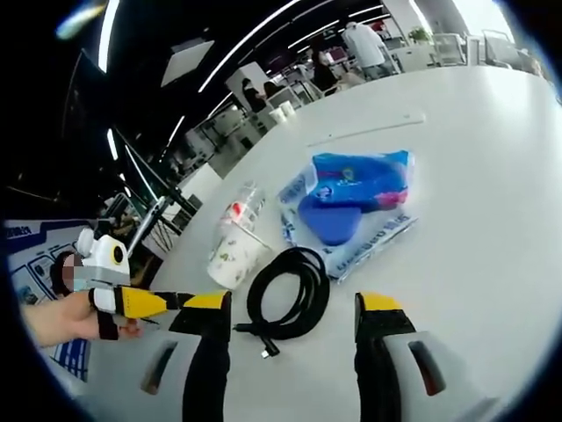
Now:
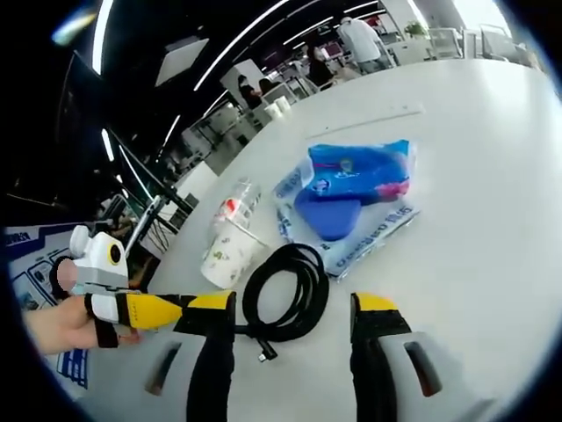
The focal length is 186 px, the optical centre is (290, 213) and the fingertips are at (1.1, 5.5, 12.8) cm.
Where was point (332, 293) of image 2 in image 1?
[332, 294]
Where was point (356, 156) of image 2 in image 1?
[358, 166]
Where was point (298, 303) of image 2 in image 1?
[300, 303]
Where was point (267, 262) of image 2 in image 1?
[271, 264]
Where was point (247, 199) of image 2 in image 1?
[252, 203]
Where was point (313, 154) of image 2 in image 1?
[316, 162]
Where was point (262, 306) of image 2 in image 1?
[266, 305]
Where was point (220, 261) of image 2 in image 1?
[227, 262]
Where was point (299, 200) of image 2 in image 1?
[302, 205]
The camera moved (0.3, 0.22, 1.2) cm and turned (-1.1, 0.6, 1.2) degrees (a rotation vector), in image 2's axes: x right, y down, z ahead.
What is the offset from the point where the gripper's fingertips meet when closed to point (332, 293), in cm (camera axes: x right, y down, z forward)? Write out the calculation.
In image 1: (332, 294)
Lens distortion: small
Corrected for the turn = (332, 294) rotated by (1.1, -0.6, -1.2) degrees = (331, 289)
Disparity in y = 289 - 293 = -4 px, too small to triangulate
Depth ≈ 15.9 cm
Right of the camera ≈ 3.9 cm
Down from the camera ≈ 7.5 cm
From the fingertips = (right, down, depth) - fingertips = (3.9, 7.5, 15.9) - (1.1, 5.5, 12.8) = (2.8, 2.0, 3.1) cm
Would the fingertips close on that exact spot? no
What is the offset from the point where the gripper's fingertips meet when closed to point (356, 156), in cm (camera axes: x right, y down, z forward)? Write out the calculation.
In image 1: (358, 166)
Lens distortion: small
Corrected for the turn = (358, 166) rotated by (1.1, -0.6, -1.2) degrees = (355, 161)
Disparity in y = 161 - 156 = 5 px, too small to triangulate
Depth ≈ 21.3 cm
Right of the camera ≈ 8.3 cm
Down from the camera ≈ -7.0 cm
From the fingertips = (right, down, depth) - fingertips = (8.3, -7.0, 21.3) - (1.1, 5.5, 12.8) = (7.2, -12.5, 8.5) cm
Would the fingertips close on that exact spot? no
